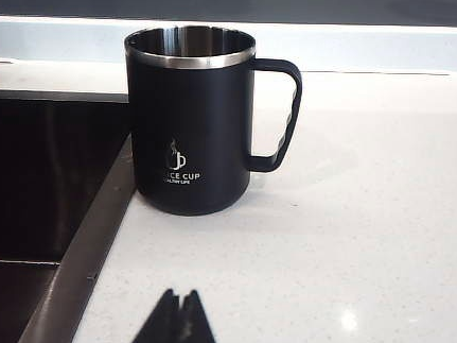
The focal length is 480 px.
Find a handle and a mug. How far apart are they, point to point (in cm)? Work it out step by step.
Handle: pixel (259, 164), depth: about 33.5 cm
Mug: pixel (191, 73), depth: about 27.7 cm
Gap in the image plane: about 7.1 cm
Depth gap = 33.5 - 27.7 = 5.8 cm
Total distance = sqrt(gap in the image plane^2 + depth gap^2) = sqrt(7.1^2 + 5.8^2) = 9.2 cm
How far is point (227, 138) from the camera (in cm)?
30.2
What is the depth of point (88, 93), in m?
0.512
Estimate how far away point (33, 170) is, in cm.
42.9
